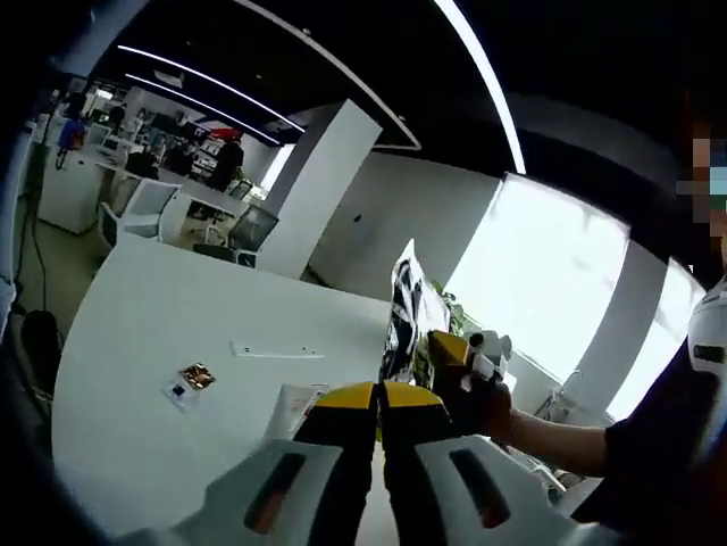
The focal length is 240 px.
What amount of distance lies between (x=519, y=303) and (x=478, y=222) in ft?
3.415

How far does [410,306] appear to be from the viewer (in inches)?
7.54

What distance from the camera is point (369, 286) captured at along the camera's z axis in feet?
10.788

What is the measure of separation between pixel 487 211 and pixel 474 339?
8.760ft

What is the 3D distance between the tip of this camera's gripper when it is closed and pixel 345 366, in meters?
0.667

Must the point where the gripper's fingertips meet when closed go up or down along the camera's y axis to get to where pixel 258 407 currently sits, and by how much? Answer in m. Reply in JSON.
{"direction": "down", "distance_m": 0.226}

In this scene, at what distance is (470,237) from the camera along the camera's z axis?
2584 millimetres

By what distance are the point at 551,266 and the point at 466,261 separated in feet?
3.321

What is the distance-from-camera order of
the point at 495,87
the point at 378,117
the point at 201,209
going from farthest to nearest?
the point at 201,209, the point at 378,117, the point at 495,87

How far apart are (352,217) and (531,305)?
9.404 feet

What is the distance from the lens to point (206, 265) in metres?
0.809

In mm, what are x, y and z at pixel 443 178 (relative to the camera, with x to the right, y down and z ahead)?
(1025, -1288, 2958)

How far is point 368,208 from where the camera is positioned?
362.0cm

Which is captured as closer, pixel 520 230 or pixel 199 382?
pixel 199 382

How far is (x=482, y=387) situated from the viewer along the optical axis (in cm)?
23.3

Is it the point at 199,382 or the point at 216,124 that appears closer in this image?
the point at 199,382

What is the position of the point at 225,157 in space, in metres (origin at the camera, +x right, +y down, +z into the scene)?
(-2.469, -2.003, 3.272)

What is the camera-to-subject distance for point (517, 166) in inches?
78.21

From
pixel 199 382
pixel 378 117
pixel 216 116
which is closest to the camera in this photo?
pixel 199 382

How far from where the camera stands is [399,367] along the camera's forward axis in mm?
166

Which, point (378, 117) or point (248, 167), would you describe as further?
point (248, 167)

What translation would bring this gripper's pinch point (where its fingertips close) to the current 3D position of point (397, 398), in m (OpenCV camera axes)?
(0.015, 0.001, -0.035)

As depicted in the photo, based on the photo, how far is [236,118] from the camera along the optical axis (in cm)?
442.7

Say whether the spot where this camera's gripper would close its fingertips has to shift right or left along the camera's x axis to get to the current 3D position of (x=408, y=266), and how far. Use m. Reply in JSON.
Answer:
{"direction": "right", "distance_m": 0.037}

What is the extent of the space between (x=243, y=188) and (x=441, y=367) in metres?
3.994

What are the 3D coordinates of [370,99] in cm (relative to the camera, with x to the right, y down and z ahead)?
(4.2, -239.5, 268.5)

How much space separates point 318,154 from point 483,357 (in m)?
2.908
